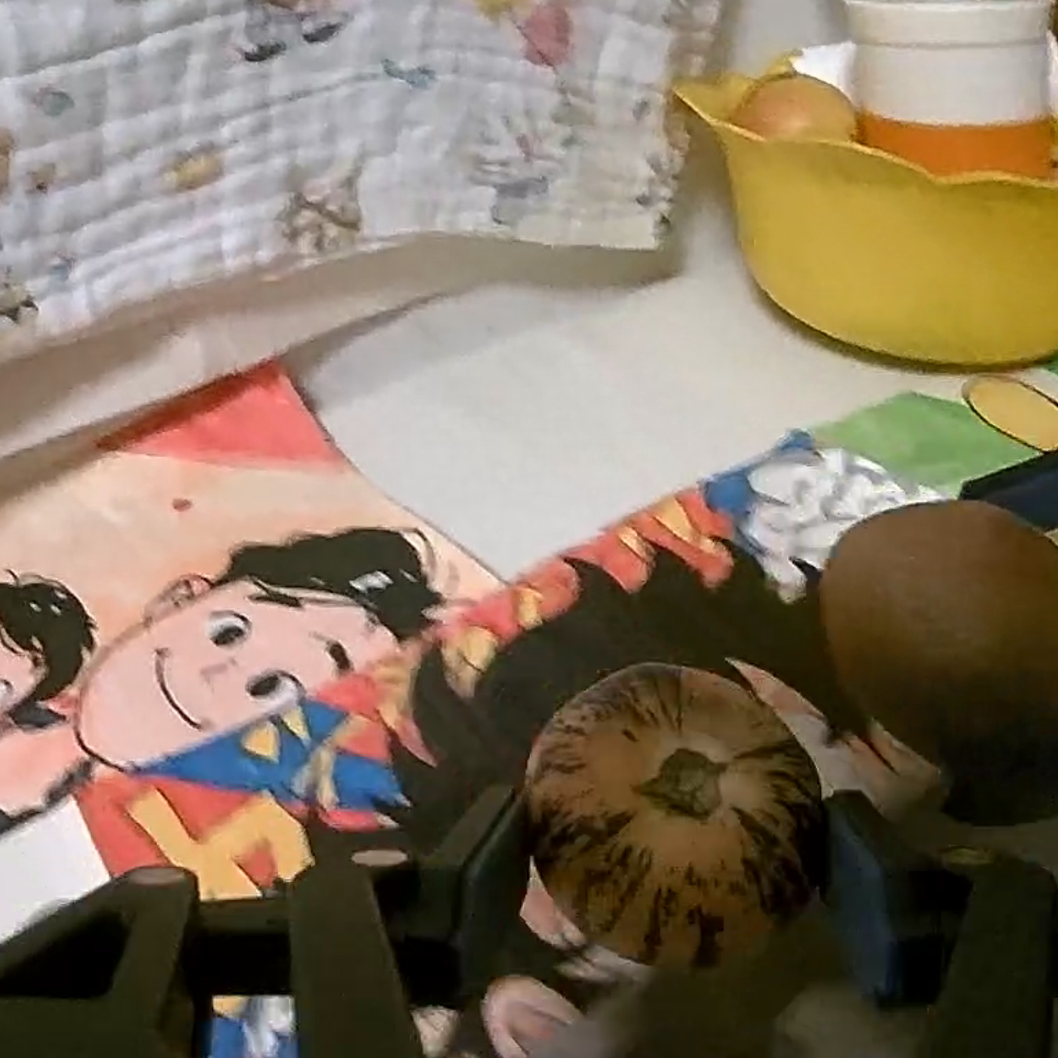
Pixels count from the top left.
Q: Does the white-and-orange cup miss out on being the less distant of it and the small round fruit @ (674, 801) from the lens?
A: yes
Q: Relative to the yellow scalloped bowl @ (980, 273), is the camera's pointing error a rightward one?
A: no
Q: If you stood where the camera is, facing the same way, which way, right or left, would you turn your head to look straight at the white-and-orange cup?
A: right
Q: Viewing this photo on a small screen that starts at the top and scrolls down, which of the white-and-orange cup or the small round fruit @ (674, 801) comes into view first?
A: the white-and-orange cup
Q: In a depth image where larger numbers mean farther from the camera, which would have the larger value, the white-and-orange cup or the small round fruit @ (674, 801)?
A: the white-and-orange cup
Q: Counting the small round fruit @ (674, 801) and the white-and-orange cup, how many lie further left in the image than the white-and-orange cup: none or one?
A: one
